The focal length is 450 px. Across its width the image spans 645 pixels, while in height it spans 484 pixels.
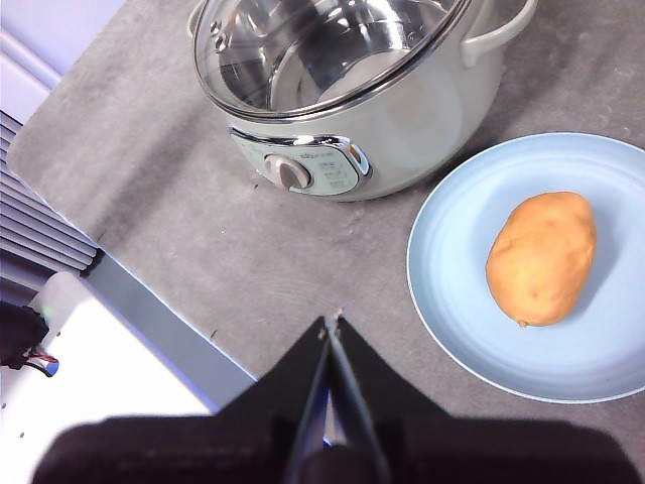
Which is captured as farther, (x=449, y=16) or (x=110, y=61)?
(x=110, y=61)

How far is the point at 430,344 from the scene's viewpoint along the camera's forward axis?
1.154 ft

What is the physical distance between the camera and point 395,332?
36.6 cm

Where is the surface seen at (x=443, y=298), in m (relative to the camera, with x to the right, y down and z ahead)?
(0.088, 0.046, 0.355)

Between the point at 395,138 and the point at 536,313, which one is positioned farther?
the point at 395,138

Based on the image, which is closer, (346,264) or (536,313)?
(536,313)

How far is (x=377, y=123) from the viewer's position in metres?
0.317

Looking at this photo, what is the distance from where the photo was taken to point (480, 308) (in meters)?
0.344

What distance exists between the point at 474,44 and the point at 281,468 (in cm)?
30.6

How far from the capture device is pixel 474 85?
13.37 inches

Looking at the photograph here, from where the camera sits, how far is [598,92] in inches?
15.05

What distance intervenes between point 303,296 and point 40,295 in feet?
1.139

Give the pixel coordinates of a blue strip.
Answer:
(132, 304)

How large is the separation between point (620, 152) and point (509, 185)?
79mm

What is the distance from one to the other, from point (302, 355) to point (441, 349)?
26.6cm

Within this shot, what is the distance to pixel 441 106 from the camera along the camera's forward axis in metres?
0.331

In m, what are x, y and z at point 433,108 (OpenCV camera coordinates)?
(0.074, -0.095, 0.327)

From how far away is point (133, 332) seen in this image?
45.7 cm
